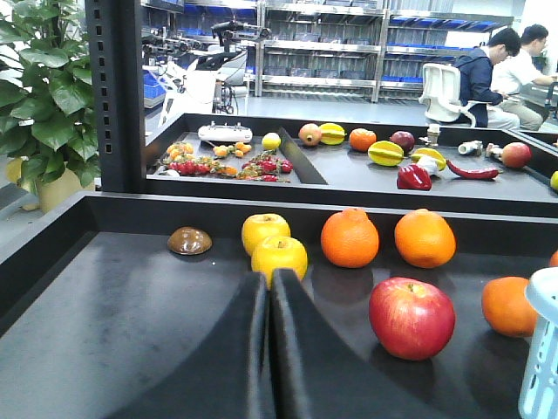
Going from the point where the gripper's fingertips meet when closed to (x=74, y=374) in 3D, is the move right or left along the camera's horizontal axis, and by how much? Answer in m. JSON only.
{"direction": "left", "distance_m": 0.206}

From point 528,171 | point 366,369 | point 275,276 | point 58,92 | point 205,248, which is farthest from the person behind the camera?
point 58,92

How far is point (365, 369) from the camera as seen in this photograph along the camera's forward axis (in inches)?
2.82

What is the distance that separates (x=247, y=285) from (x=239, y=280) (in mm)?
569

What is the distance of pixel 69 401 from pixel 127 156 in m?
0.478

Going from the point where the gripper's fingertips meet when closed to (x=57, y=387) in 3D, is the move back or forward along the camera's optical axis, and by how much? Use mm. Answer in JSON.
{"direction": "forward", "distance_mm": 312}

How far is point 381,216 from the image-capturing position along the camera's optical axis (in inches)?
30.74

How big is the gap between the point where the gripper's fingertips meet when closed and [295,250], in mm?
501

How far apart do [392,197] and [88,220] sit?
0.592 metres

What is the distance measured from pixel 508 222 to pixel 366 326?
1.282 feet

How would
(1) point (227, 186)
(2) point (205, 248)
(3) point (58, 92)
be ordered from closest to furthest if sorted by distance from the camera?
(2) point (205, 248) < (1) point (227, 186) < (3) point (58, 92)

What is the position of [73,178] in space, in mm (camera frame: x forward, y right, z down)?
(2239, -1028, -61)

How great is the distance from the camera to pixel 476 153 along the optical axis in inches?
59.51

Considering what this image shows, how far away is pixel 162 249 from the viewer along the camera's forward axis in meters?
0.731

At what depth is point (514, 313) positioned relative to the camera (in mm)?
547

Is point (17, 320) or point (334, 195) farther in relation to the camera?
point (334, 195)

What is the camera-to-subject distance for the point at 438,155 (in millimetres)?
1252

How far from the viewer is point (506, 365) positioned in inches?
20.49

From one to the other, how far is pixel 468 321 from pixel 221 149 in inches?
34.48

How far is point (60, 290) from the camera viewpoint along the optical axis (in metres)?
0.592

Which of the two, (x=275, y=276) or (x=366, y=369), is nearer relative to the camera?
(x=366, y=369)

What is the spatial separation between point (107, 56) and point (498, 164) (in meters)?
1.245

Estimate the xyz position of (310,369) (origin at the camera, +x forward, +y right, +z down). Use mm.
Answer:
(70, 6, 29)

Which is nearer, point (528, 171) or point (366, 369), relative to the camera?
point (366, 369)

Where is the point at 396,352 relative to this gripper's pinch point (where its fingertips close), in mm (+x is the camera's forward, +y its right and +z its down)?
(382, 145, 158)

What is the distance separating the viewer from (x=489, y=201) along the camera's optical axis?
89.2 cm

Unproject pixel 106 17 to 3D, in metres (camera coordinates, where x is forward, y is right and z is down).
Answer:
(0.708, -0.270, -0.283)
